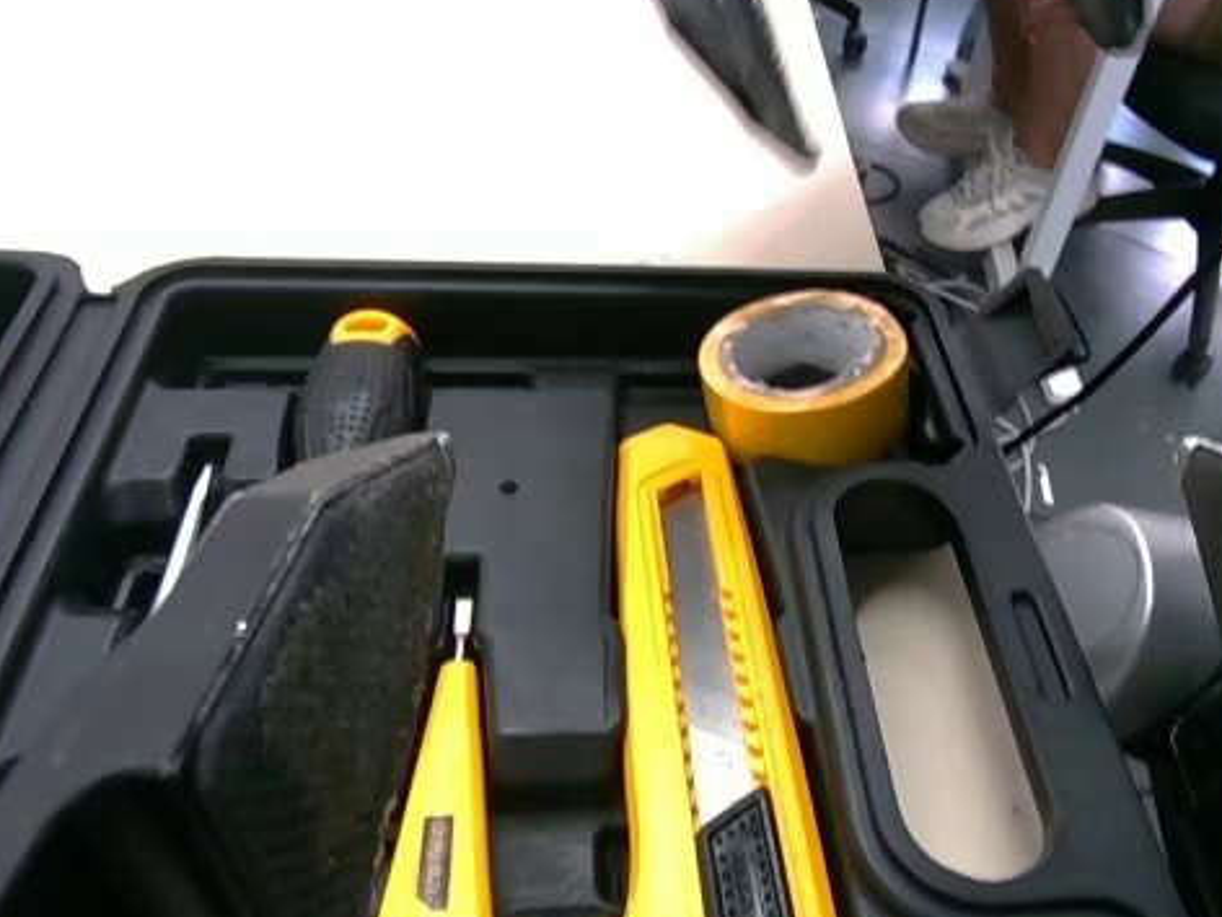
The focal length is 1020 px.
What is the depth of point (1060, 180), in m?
1.294
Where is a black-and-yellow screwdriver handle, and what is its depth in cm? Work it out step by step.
Location: (363, 392)
Endpoints: (304, 392), (419, 363)
Apparent size = sqrt((419 - 304)**2 + (392 - 363)**2) = 119 px
Real size ~ 2.5 cm
Distance from the camera = focal length * real size / apparent size = 1020 * 2.5 / 119 = 21.4 cm
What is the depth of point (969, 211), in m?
1.440
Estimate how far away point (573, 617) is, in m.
0.188
